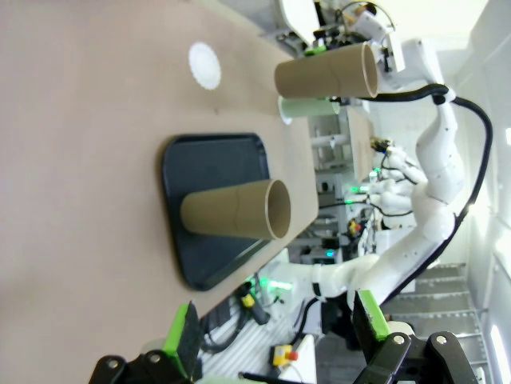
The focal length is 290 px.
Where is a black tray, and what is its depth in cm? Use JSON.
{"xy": [200, 162], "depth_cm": 50.0}
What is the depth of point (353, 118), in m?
2.120
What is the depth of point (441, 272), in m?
4.278
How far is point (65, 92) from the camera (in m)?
0.279
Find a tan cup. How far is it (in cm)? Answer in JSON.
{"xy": [252, 210], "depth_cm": 37.1}
